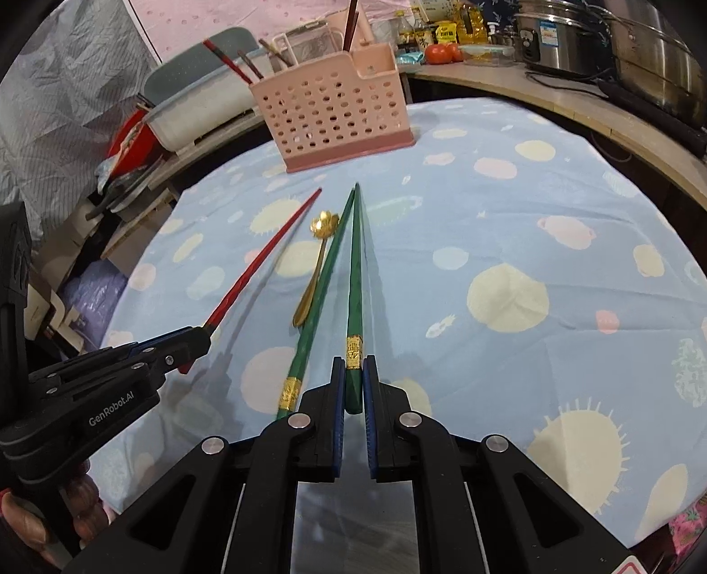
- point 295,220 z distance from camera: 27.6 cm
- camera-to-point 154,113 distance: 51.2 cm
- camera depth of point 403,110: 30.1 cm
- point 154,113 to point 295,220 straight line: 68.7 cm
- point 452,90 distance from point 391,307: 68.5 cm
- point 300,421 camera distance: 7.4 cm
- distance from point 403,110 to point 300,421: 35.7 cm
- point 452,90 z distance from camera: 55.6 cm
